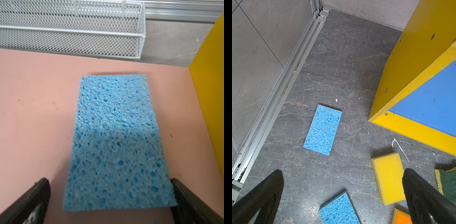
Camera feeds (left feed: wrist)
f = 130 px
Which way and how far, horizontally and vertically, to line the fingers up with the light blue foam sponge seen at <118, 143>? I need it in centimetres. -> 0.8 cm to the right and 2.4 cm up
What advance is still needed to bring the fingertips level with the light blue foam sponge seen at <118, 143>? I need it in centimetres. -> ~1.4 cm
